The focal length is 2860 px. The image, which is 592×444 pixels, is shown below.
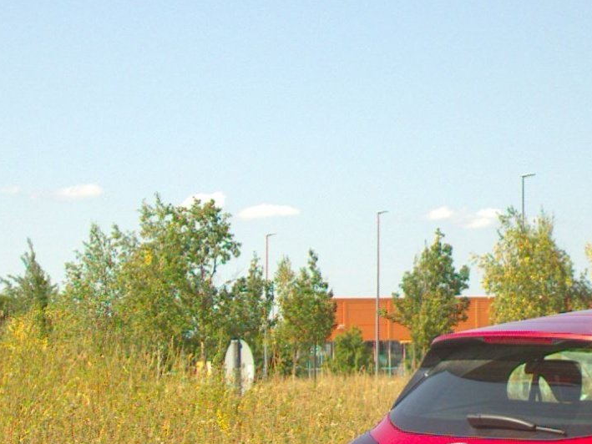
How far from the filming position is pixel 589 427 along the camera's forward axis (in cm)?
875

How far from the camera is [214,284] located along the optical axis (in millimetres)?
76103

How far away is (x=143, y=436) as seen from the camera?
17.3 m

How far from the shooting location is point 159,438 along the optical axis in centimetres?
1706

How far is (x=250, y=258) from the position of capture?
75.0 meters

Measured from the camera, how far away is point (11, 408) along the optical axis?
17081mm

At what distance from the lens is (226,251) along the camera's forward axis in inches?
2975
